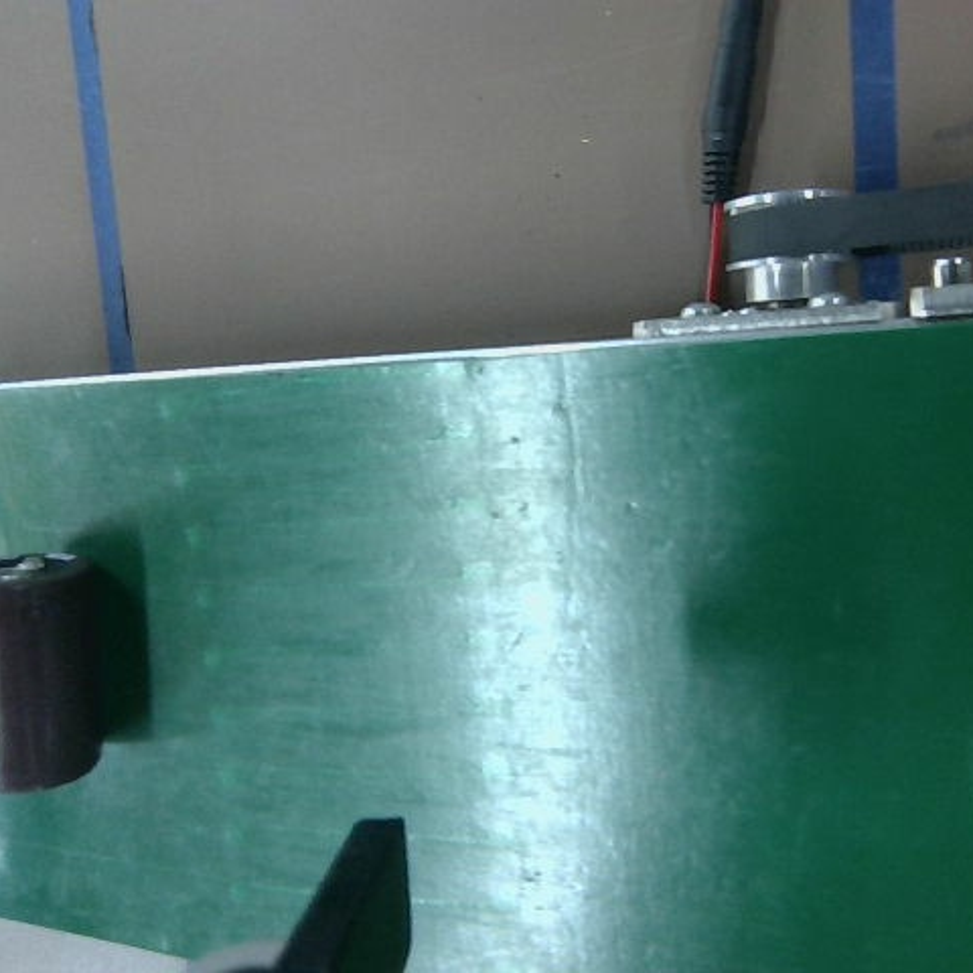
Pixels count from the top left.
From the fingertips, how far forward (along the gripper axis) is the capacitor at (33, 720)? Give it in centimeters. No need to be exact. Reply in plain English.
7 cm more.
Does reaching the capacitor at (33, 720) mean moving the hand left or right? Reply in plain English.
Left!
